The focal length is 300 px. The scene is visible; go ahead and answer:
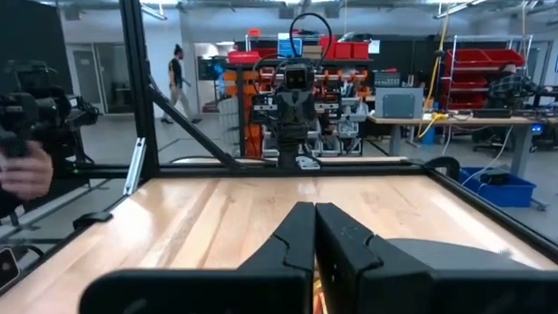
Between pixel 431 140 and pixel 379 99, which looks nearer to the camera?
pixel 379 99

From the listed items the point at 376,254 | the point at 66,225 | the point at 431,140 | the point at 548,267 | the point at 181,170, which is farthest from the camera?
the point at 431,140

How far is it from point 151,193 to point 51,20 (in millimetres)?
2563

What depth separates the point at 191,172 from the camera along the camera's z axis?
0.765 meters

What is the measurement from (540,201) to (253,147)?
2527 millimetres

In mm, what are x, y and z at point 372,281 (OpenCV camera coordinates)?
(18, 23, 55)

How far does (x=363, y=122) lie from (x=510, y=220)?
192.7 cm

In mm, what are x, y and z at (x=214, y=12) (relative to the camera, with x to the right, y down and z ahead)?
(-988, -2228, 4573)

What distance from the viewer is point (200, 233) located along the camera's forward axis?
493 mm

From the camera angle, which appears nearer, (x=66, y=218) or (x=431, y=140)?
(x=66, y=218)

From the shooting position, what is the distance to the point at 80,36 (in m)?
4.597

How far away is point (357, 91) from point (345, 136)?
0.357 meters

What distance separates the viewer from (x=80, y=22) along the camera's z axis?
456.7 cm

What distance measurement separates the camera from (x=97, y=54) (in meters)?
4.633

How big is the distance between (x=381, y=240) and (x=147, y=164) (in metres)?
0.760

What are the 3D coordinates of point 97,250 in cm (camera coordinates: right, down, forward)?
(-27.4, 14.2, 44.9)

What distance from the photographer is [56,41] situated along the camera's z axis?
7.850 ft

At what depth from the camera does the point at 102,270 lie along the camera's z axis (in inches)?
15.81

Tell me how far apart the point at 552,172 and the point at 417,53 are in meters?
2.351

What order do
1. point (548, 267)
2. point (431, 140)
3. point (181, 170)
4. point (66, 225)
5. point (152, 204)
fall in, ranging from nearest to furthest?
point (548, 267) < point (152, 204) < point (181, 170) < point (66, 225) < point (431, 140)

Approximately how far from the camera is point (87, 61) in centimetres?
461.7

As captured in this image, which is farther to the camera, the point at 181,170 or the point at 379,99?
the point at 379,99

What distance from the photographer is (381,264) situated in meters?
0.061
